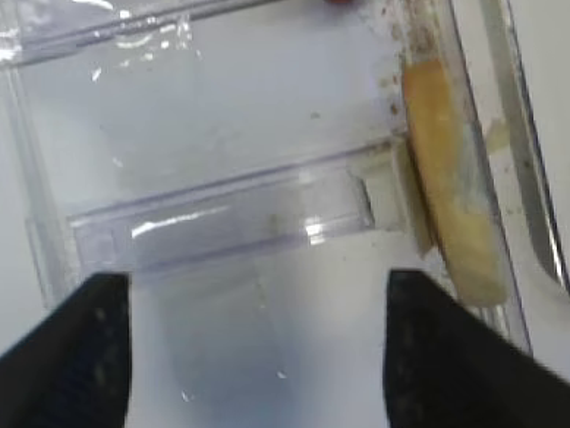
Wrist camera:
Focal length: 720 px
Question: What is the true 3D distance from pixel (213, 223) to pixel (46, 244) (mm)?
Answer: 70 mm

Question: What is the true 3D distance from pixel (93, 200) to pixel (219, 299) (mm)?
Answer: 66 mm

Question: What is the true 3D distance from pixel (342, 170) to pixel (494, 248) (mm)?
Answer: 92 mm

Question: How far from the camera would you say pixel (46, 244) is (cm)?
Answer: 29.5 cm

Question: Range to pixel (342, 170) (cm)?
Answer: 29.2 cm

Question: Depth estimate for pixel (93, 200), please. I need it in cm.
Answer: 29.3 cm

